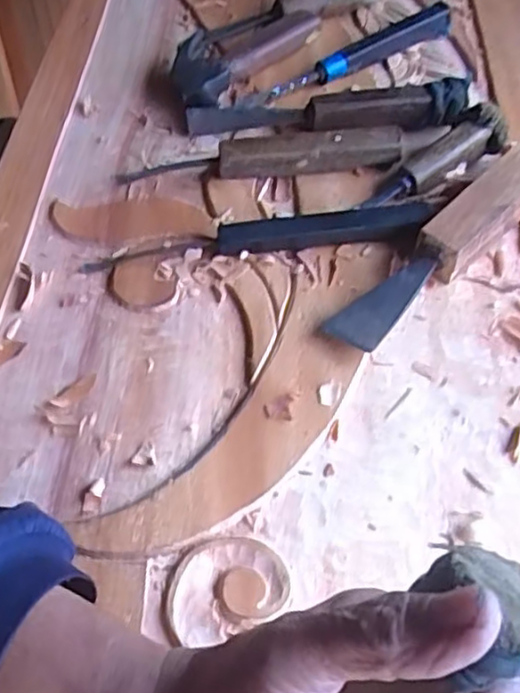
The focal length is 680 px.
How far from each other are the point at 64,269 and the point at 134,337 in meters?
0.08

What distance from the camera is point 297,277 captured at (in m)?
0.48

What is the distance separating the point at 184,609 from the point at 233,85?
17.84 inches

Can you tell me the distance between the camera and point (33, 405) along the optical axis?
0.42 metres

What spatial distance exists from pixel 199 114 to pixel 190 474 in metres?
0.32

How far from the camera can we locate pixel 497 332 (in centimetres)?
45.5

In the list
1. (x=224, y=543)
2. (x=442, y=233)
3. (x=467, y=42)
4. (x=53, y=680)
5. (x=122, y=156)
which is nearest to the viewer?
(x=53, y=680)

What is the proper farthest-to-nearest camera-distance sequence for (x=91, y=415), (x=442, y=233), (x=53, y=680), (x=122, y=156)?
(x=122, y=156)
(x=442, y=233)
(x=91, y=415)
(x=53, y=680)

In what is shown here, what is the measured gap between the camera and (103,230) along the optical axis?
1.673 feet

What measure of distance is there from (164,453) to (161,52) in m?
0.43

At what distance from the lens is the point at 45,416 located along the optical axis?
411 mm

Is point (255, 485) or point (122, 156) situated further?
point (122, 156)

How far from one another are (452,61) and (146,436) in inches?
17.37

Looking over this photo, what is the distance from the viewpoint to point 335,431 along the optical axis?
0.41 metres

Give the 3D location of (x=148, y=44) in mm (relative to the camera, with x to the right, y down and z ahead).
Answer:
(-109, -291, 669)

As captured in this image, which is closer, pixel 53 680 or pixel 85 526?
pixel 53 680

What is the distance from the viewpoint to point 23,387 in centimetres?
42.7

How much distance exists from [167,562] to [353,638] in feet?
0.58

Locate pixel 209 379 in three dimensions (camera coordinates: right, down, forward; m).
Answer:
(-0.032, 0.021, 0.430)

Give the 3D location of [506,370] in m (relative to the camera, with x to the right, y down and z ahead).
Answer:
(0.152, 0.015, 0.437)

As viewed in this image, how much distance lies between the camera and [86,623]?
268mm

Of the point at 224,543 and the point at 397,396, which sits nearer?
the point at 224,543

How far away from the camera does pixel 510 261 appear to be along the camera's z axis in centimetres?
49.2
